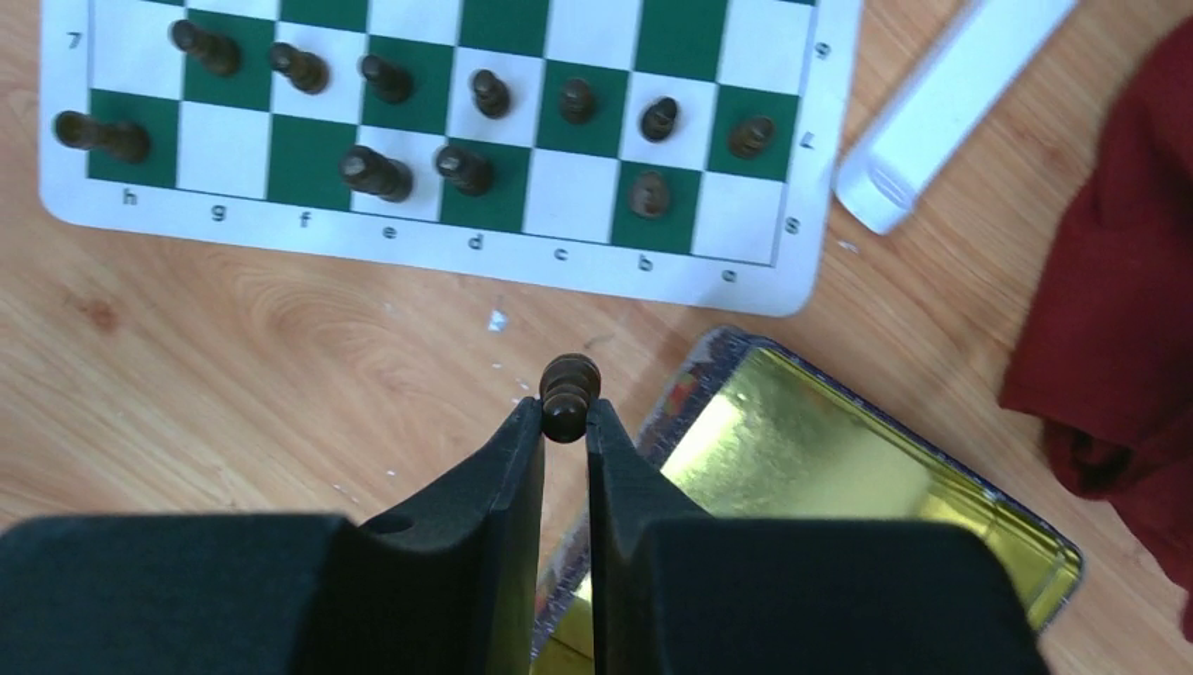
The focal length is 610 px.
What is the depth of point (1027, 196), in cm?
26.9
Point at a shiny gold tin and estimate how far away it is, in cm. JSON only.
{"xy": [777, 449], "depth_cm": 27.9}
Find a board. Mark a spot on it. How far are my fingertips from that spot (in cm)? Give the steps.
Where the fingertips would meet: pixel (566, 413), depth ≈ 14.9 cm
Board: pixel (234, 183), depth ≈ 25.6 cm
Forward = object depth − fingertip depth = 25.6 − 14.9 = 10.7 cm
Right of the fingertips ≈ -14.6 cm
Down from the fingertips ≈ -8.4 cm
Straight-line distance = √(forward² + right² + down²) = √(10.7² + (-14.6)² + (-8.4)²) = 20.0 cm
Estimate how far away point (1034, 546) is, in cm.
24.1
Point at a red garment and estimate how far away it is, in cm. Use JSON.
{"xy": [1099, 373], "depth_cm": 24.4}
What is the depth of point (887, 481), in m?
0.28
